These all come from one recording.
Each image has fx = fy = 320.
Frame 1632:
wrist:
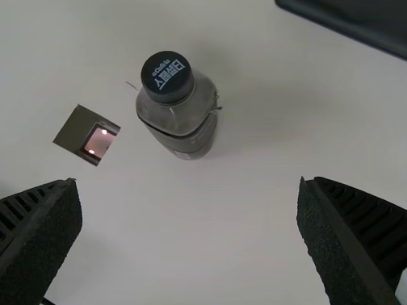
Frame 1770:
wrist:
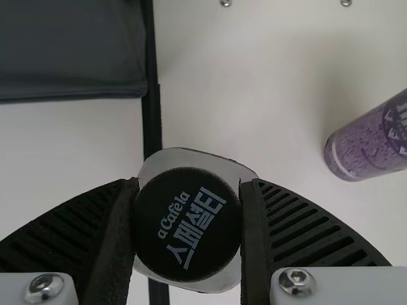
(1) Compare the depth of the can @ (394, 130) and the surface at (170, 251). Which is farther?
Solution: can @ (394, 130)
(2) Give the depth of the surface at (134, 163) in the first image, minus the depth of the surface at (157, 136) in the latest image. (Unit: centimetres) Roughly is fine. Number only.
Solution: 8
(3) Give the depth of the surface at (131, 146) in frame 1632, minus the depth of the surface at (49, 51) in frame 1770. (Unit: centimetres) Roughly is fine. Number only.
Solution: 15
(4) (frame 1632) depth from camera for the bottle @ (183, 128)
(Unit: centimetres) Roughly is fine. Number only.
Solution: 28
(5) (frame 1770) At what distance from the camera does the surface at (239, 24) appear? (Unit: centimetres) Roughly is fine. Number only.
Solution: 35
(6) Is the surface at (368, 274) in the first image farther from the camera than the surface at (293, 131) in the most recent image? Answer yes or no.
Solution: no
